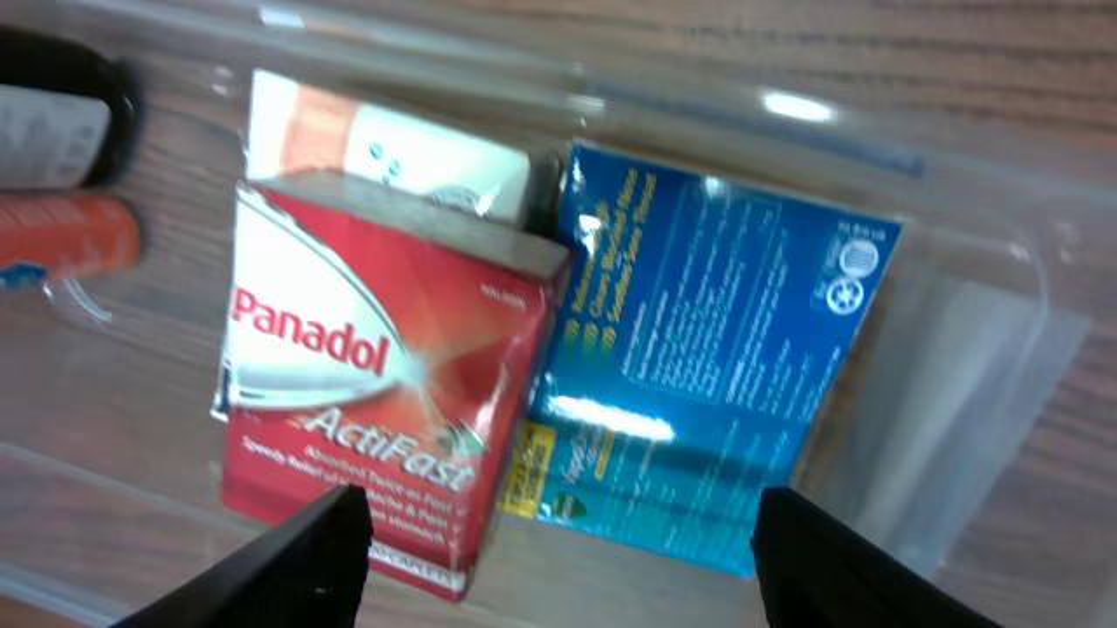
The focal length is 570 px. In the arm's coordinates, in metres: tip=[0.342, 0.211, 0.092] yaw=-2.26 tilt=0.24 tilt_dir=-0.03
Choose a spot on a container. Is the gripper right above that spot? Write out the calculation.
Container: at (960, 461)
Where the gripper would land: (586, 387)
Offset right in the picture ≈ 0.117 m
Offset up in the picture ≈ -0.032 m
Picture right, in the arm's axes = (cos(yaw), sin(yaw)) = (cos(-2.26), sin(-2.26)) = (-0.636, -0.772)
Picture up, in the arm's axes = (-sin(yaw), cos(yaw)) = (0.772, -0.636)
Move = offset right × picture right + offset up × picture up = 0.117 × (-0.636, -0.772) + (-0.032) × (0.772, -0.636) = (-0.099, -0.070) m
Target = tip + move = (0.342, 0.211) + (-0.099, -0.070) = (0.243, 0.141) m
Length of the move = √((-0.099)² + (-0.070)²) = 0.121 m
Lined up (within 0.02 m)? 0.121 ≥ 0.02, so no
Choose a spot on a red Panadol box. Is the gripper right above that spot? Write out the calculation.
Red Panadol box: at (390, 304)
Where the gripper would land: (586, 387)
Offset right in the picture ≈ -0.038 m
Offset up in the picture ≈ 0.031 m
Picture right, in the arm's axes = (cos(yaw), sin(yaw)) = (cos(-2.26), sin(-2.26)) = (-0.636, -0.772)
Picture up, in the arm's axes = (-sin(yaw), cos(yaw)) = (0.772, -0.636)
Move = offset right × picture right + offset up × picture up = -0.038 × (-0.636, -0.772) + 0.031 × (0.772, -0.636) = (0.048, 0.010) m
Target = tip + move = (0.342, 0.211) + (0.048, 0.010) = (0.390, 0.221) m
Length of the move = √(0.048² + 0.010²) = 0.049 m
Lined up (within 0.02 m)? 0.049 ≥ 0.02, so no
